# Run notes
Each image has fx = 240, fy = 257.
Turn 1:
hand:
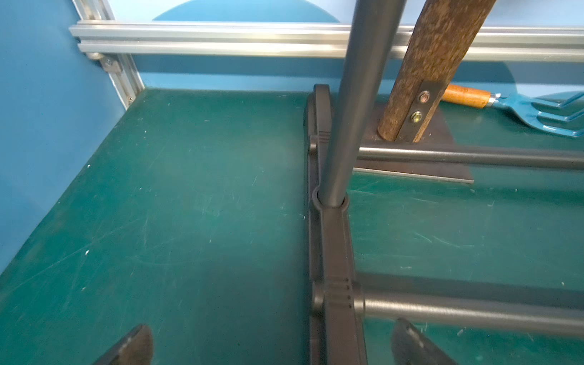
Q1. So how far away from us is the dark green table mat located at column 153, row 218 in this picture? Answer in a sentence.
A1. From where the picture was taken, the dark green table mat located at column 153, row 218 is about 22.7 centimetres away.

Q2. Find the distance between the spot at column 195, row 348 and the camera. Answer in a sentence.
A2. The spot at column 195, row 348 has a depth from the camera of 16.1 centimetres.

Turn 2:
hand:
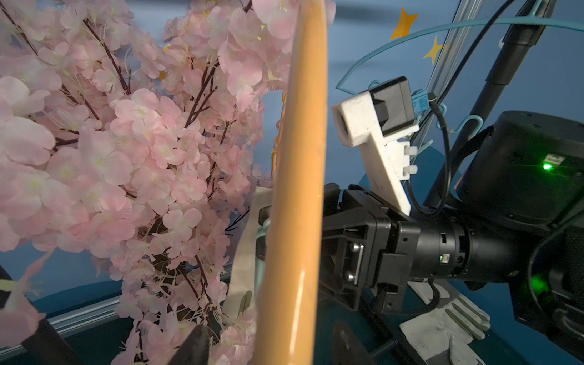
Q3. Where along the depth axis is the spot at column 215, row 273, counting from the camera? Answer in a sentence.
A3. The spot at column 215, row 273 appears at a camera distance of 30.1 centimetres.

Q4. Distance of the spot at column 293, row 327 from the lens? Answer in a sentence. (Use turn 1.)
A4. The distance from the camera to the spot at column 293, row 327 is 17.5 centimetres.

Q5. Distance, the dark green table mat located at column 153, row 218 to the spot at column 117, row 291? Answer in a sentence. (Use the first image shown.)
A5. A string stretched from the dark green table mat located at column 153, row 218 to the spot at column 117, row 291 would measure 6.7 centimetres.

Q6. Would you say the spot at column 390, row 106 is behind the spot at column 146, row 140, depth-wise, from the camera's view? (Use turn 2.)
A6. no

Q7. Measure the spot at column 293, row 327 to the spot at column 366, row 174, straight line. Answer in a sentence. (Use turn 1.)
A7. In the real scene, the spot at column 293, row 327 and the spot at column 366, row 174 are separated by 16.7 centimetres, point to point.

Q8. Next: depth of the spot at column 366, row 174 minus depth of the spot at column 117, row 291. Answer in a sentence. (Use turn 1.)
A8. Depth-wise, the spot at column 366, row 174 exceeds the spot at column 117, row 291 by 9.3 centimetres.

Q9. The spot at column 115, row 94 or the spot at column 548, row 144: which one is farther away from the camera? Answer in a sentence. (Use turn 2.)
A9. From the camera's viewpoint, the farther of the spot at column 115, row 94 and the spot at column 548, row 144 is the spot at column 115, row 94.

